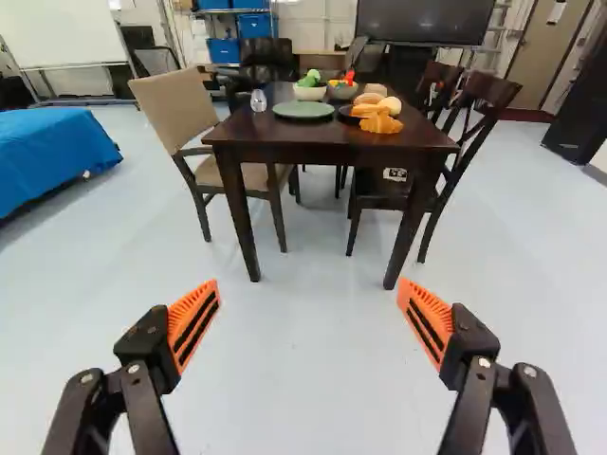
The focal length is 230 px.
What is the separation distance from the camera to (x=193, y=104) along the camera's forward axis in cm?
107.4

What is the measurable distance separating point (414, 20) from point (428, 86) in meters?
2.33

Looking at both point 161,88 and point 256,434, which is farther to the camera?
point 161,88

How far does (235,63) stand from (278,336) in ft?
13.34

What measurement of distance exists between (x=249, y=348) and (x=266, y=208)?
98.3cm

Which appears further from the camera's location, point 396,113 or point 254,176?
point 254,176

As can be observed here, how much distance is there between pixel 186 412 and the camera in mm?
771

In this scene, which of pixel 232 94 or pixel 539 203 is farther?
pixel 232 94

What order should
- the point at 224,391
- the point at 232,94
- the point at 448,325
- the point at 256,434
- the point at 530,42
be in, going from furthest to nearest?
the point at 530,42 → the point at 232,94 → the point at 224,391 → the point at 256,434 → the point at 448,325

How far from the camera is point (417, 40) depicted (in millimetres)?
2914

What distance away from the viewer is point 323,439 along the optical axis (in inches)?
28.56

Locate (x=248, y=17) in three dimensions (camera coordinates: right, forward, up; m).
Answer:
(-0.831, 2.841, 2.814)

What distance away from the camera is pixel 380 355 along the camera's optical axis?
91.4 centimetres

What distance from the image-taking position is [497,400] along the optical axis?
0.11 meters

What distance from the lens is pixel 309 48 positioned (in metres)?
3.48

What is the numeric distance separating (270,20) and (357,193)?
3.23 meters

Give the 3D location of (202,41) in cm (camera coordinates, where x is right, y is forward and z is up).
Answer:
(-159.9, 321.1, 283.2)

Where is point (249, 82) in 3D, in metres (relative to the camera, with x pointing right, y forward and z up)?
(-0.843, 3.018, 2.061)

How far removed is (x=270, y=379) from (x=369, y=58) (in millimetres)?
4242

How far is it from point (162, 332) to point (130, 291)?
4.341 feet

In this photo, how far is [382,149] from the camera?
2.214 ft

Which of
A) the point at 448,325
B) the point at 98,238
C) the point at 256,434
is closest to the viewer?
the point at 448,325

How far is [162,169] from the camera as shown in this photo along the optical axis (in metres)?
2.12
